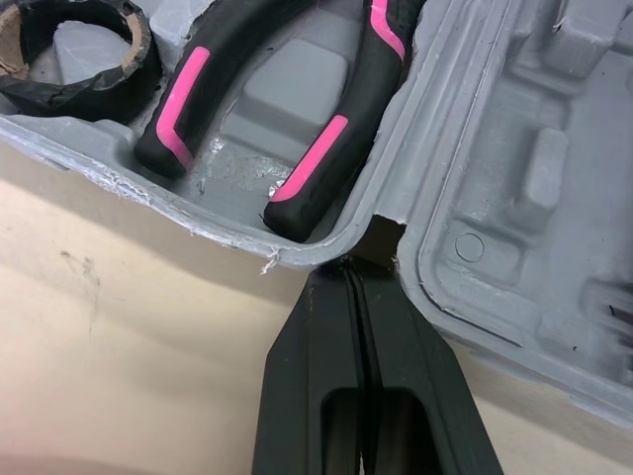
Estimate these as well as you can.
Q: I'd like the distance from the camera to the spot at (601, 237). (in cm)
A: 10.4 cm.
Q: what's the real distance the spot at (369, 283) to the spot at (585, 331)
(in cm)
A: 6.4 cm.
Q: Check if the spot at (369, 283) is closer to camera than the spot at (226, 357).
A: Yes.
